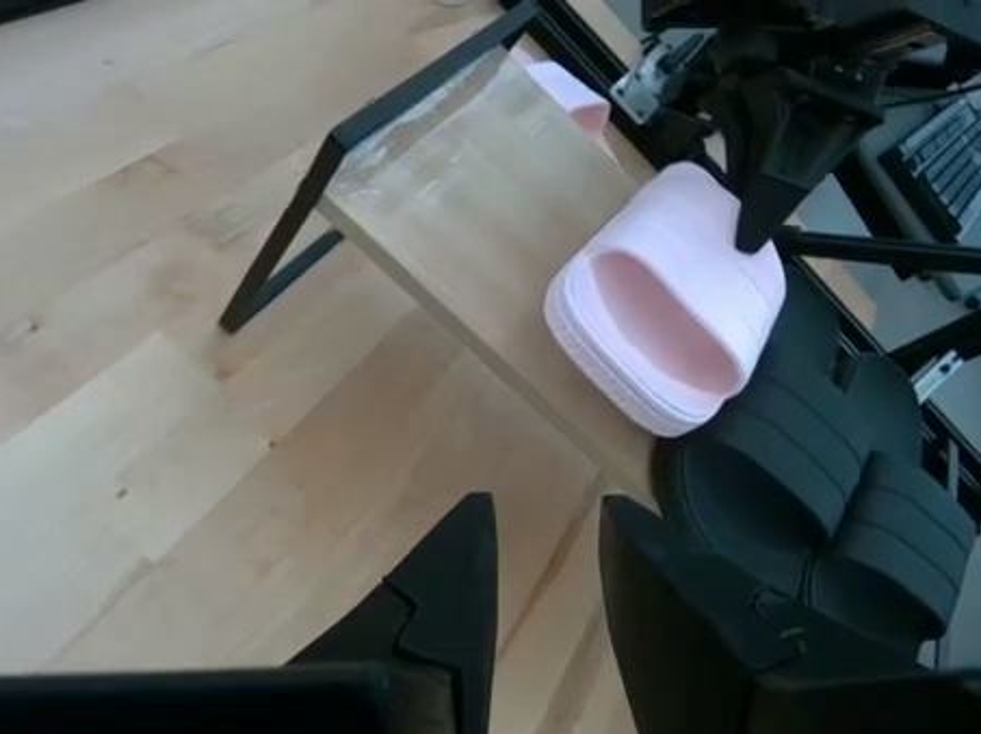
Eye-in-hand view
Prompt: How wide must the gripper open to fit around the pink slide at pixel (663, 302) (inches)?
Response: ~3.6 in

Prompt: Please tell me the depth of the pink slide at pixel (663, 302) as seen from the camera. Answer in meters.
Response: ~0.306 m

